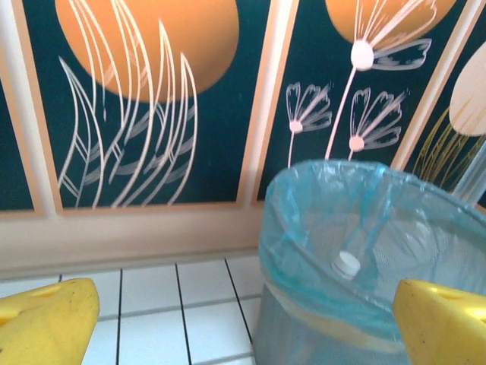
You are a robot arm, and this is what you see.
- To set a sponge in the same half of the image as the white-capped bottle at (x=347, y=265), should the robot put it in the right or left half?
a) right b) left
- a
- Choose true or false: in the wrist camera view, the gripper is to the right of the white-capped bottle at (x=347, y=265).
a) true b) false
- b
